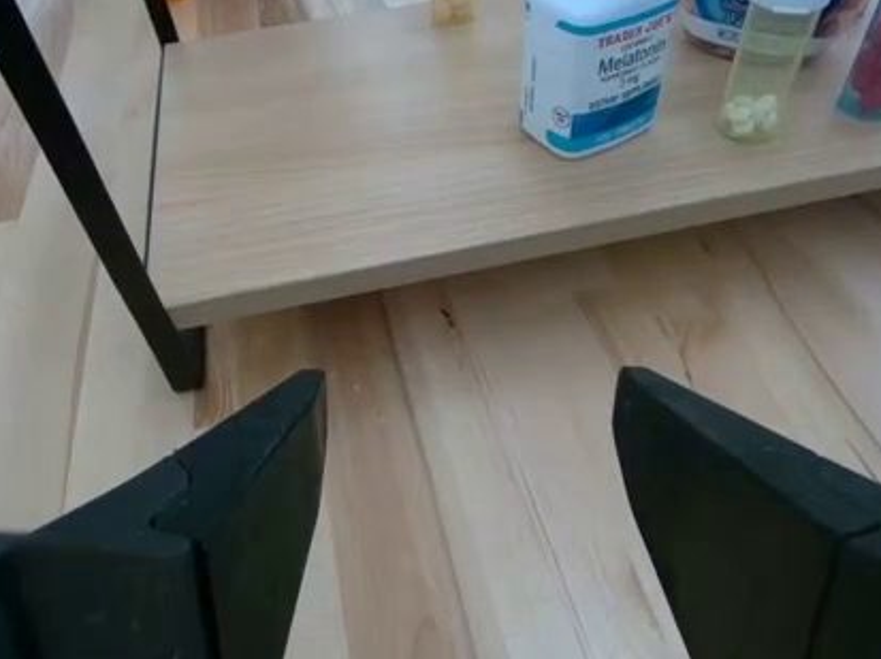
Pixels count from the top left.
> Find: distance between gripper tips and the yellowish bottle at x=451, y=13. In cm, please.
29.9 cm
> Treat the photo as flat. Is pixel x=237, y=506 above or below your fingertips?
below
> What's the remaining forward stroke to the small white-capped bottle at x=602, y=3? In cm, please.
15.7 cm
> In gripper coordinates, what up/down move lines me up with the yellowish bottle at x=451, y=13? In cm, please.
up: 5.7 cm
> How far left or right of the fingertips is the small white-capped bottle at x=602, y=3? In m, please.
right: 0.051 m
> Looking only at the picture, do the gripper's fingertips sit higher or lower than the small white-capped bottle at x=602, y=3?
lower
